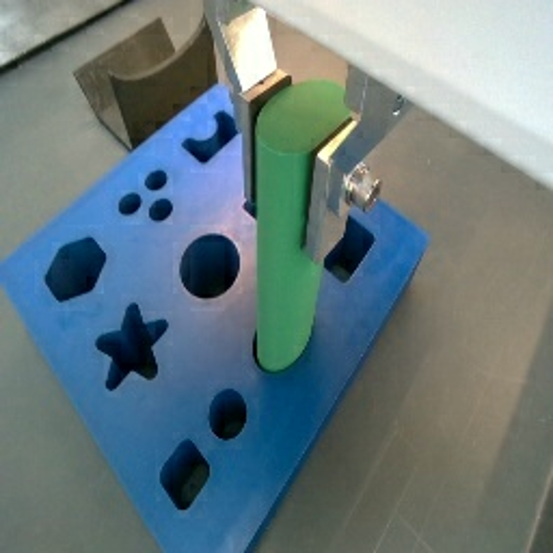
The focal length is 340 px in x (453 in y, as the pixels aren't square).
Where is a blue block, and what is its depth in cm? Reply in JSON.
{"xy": [163, 372], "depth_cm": 20.9}
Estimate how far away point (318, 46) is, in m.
0.452
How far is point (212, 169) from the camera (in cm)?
28.3
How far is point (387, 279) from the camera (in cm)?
23.6
